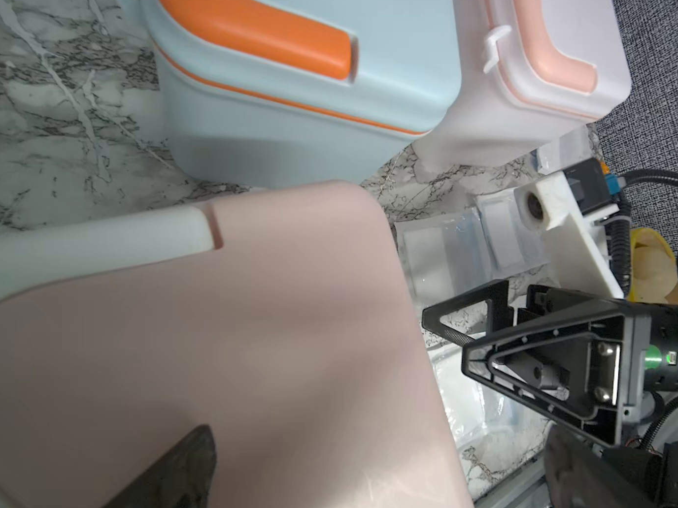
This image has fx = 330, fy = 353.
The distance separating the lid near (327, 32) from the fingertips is 150 mm.
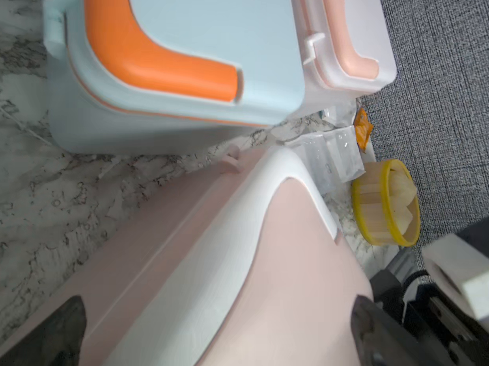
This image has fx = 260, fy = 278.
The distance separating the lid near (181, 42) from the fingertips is 109 mm.
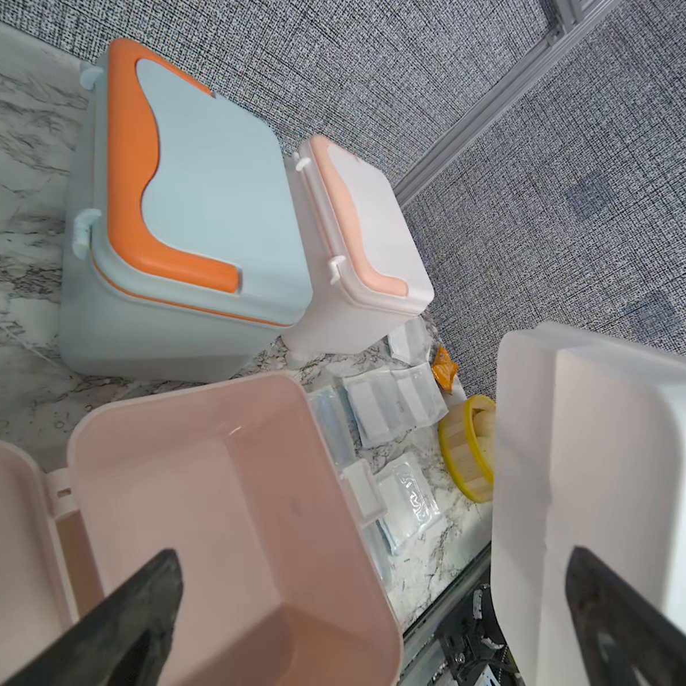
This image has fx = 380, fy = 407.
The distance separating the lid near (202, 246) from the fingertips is 224 mm.
